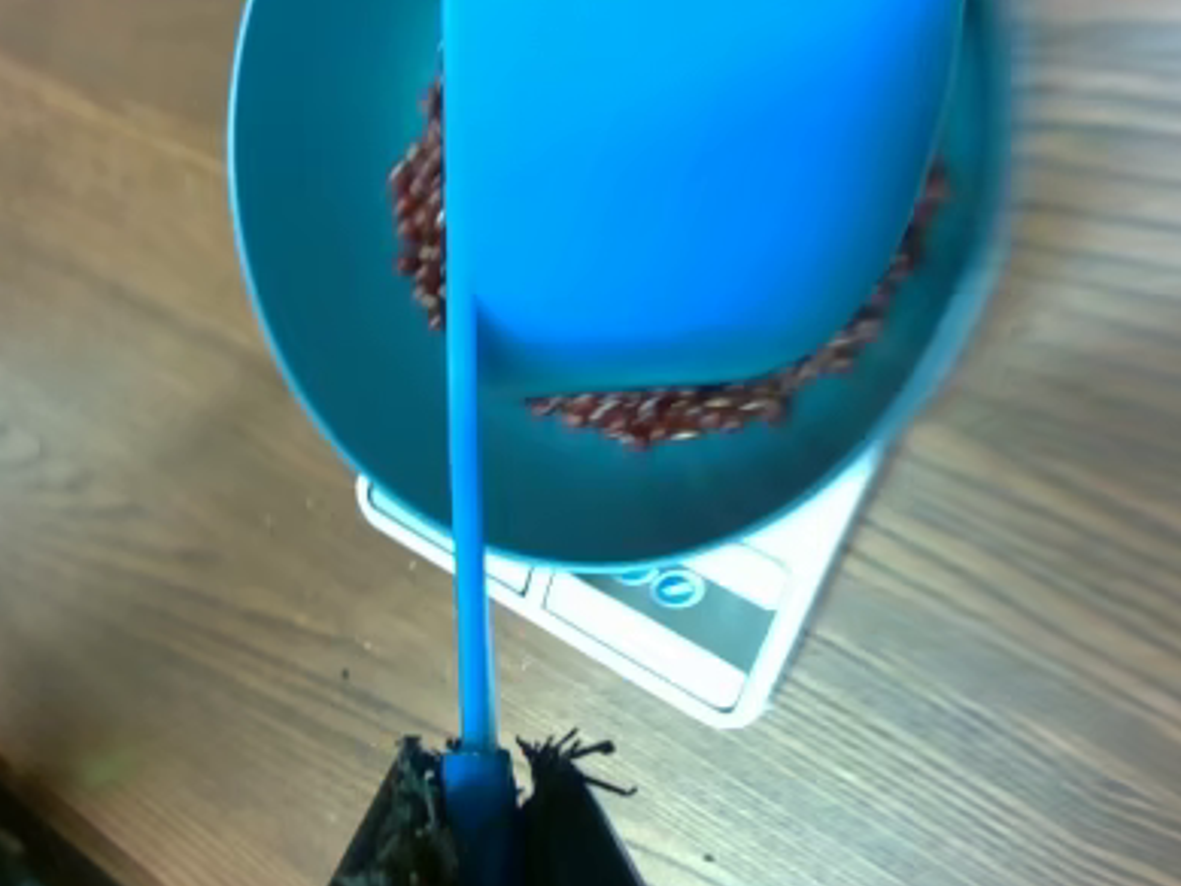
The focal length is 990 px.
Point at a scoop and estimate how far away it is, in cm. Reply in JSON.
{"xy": [702, 47], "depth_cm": 14.5}
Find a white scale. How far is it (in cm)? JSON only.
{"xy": [690, 623], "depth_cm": 28.7}
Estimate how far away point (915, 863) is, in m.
0.284
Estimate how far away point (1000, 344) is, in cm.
24.9
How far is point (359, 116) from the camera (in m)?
0.253
